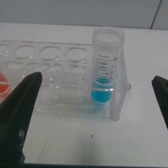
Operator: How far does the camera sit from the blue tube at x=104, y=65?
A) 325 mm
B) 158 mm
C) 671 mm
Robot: B
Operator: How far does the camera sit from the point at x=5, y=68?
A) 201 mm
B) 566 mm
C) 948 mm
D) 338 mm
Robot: A
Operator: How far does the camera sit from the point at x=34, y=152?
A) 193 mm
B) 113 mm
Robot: A
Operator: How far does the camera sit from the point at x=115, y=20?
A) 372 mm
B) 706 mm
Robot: A
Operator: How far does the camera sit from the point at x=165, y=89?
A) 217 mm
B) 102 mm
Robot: B
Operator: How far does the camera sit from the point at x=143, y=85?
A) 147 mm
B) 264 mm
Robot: B
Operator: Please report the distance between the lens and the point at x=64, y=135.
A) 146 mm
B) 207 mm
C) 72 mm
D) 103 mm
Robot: B
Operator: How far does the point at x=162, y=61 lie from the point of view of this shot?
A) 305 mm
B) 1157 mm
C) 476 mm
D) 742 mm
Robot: A
